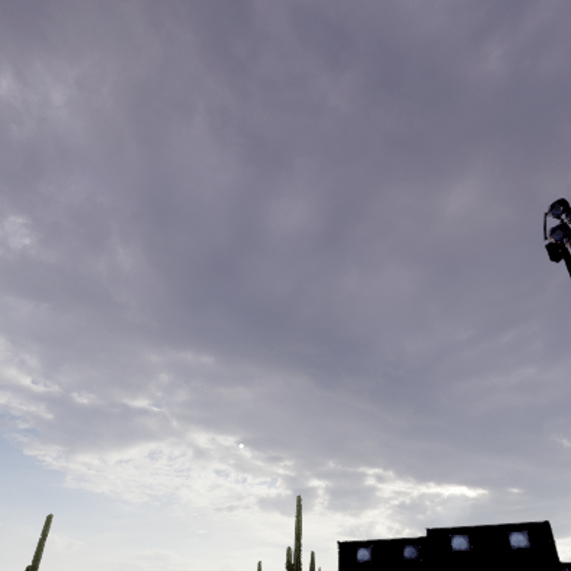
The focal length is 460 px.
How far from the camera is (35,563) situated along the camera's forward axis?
136ft

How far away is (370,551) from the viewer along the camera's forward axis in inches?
1042

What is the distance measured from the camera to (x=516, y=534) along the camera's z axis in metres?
21.7

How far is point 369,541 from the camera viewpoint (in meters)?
26.8

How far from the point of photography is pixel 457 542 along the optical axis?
22658mm
